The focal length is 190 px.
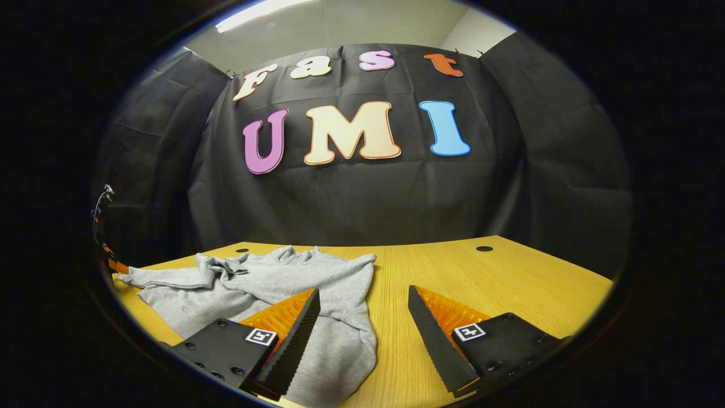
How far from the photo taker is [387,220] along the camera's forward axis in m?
0.663

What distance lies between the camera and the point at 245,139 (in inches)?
26.23

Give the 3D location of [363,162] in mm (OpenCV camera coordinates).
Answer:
(3, -194, 654)

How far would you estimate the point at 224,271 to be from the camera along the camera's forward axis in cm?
30.4

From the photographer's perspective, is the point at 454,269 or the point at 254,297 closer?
the point at 254,297

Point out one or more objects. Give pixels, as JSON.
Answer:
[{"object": "sleeve", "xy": [165, 278]}]

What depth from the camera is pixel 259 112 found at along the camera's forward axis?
65.6 cm

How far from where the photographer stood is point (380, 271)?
409 mm

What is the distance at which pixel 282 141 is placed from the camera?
0.657 meters

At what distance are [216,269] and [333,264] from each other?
11.90 inches

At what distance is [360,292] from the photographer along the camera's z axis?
0.938 ft

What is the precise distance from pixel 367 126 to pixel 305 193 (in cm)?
38.4

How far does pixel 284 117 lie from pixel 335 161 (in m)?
0.349

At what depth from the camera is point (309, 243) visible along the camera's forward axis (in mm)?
692

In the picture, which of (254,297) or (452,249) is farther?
(452,249)

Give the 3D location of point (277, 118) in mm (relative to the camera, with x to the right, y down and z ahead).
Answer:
(-380, -456, 649)

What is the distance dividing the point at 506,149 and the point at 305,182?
91.6 cm

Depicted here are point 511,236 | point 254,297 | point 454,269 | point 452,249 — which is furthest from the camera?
point 511,236
